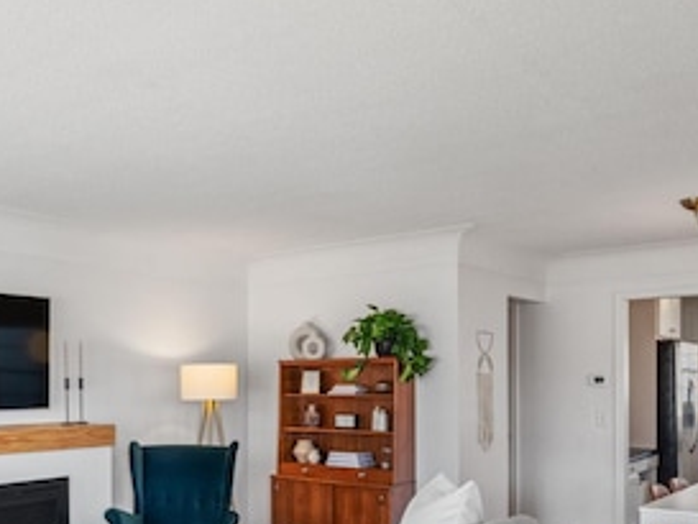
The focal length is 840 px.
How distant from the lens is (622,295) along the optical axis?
22.2 ft

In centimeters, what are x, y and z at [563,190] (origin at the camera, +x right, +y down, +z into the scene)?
(107, -34, 468)

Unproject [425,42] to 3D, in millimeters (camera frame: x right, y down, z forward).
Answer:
(202, -631, 2636)

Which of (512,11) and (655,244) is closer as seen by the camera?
(512,11)

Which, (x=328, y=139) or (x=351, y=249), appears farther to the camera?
(x=351, y=249)

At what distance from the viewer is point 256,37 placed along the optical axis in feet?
8.26

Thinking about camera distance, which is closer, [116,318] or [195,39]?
[195,39]

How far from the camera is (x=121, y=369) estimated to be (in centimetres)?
549

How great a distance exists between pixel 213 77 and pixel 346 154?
111cm

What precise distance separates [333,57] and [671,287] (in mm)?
4582

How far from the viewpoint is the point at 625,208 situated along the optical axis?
519cm

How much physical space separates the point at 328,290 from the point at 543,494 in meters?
2.47

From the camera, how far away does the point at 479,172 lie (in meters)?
4.25

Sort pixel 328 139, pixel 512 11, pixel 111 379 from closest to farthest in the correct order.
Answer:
pixel 512 11 < pixel 328 139 < pixel 111 379

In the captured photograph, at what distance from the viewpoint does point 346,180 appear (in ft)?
14.1

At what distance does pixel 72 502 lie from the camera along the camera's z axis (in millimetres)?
4751

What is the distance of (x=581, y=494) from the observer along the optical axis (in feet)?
22.3

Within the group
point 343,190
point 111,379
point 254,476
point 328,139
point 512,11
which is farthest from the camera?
point 254,476

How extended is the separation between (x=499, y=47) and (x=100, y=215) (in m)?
2.90

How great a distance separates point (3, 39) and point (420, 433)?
426cm

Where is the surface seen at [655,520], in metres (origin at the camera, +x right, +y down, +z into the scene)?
(1.49, 1.29, 4.36)

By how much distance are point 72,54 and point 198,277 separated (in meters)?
3.74

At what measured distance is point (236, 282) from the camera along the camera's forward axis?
260 inches
